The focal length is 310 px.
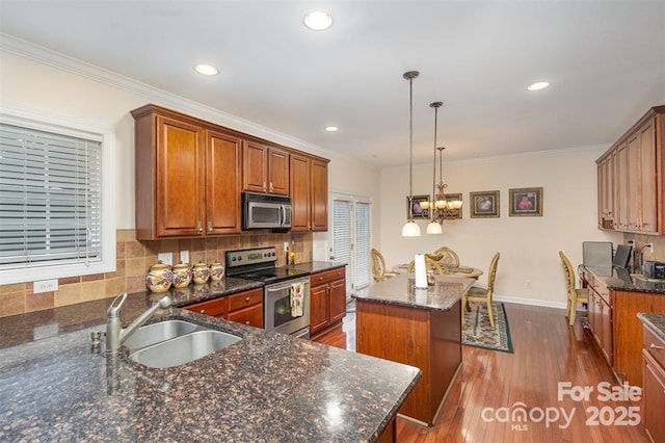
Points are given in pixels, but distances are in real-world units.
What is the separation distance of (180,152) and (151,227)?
67 centimetres

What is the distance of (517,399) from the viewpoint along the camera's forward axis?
101 inches

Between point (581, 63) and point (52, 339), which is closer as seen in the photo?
point (52, 339)

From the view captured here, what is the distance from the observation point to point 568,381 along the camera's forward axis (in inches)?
111

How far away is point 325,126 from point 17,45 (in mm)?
2709

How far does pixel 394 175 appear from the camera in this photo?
6652mm

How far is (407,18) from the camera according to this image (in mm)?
1836

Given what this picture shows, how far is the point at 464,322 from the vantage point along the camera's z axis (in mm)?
4418

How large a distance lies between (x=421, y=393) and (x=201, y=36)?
2883 millimetres

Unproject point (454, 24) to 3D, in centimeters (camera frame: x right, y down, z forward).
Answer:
(75, -120, 189)

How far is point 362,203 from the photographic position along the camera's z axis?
6.14m

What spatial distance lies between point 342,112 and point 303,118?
0.47 m

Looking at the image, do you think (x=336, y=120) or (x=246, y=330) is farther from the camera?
(x=336, y=120)

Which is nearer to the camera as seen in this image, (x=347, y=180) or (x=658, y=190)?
(x=658, y=190)

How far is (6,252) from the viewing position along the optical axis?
2.02 metres

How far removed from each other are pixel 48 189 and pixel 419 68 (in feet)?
9.45

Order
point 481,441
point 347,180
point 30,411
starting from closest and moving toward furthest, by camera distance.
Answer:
point 30,411 < point 481,441 < point 347,180

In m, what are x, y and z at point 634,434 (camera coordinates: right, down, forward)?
(2.09, 1.47, 2.15)

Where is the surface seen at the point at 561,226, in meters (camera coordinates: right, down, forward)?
(3.79, 0.08, 5.13)

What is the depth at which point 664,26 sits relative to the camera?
1.90m

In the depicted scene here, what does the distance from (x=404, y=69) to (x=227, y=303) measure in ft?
7.82

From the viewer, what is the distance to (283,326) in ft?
10.5

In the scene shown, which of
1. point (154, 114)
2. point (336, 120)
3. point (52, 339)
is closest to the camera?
point (52, 339)
